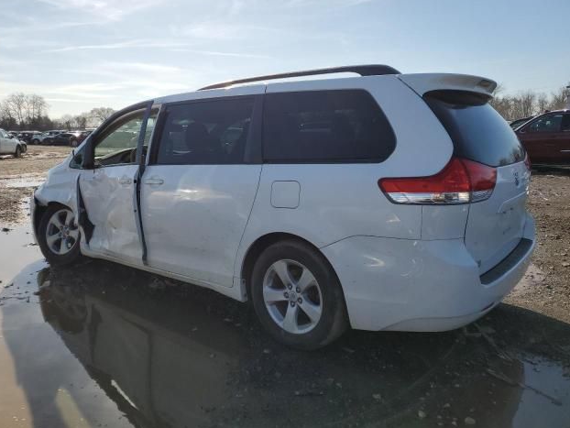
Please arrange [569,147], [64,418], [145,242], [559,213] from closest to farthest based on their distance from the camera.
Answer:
1. [64,418]
2. [145,242]
3. [559,213]
4. [569,147]

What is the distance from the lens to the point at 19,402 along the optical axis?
279cm

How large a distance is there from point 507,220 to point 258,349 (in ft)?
6.38

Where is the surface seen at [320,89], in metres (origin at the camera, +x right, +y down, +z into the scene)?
(0.24, -0.85, 3.15)

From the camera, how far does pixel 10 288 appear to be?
4.73 meters

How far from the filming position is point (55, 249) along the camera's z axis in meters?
5.24

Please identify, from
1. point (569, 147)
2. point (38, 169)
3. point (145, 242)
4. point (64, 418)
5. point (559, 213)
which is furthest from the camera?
point (38, 169)

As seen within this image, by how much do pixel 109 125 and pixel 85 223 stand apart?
1.05 metres

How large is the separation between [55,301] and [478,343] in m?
3.71

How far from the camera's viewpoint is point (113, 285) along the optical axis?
15.6 feet

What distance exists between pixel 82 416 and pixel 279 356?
1.29 metres

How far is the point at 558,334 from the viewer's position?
3.46 meters

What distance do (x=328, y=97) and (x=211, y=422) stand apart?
83.7 inches

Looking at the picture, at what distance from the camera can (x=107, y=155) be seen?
5018mm

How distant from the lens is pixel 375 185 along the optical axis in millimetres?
2752

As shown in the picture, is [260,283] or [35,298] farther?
[35,298]

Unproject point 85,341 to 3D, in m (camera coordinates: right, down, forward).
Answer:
(-1.55, 0.99, 3.60)

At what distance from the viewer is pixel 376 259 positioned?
9.11 ft

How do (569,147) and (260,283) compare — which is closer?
(260,283)

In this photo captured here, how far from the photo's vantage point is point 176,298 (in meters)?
4.39

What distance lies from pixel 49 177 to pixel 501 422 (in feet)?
16.3

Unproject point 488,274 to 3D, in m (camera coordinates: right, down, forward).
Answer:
(1.28, 0.38, 2.92)

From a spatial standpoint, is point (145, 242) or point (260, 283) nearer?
point (260, 283)
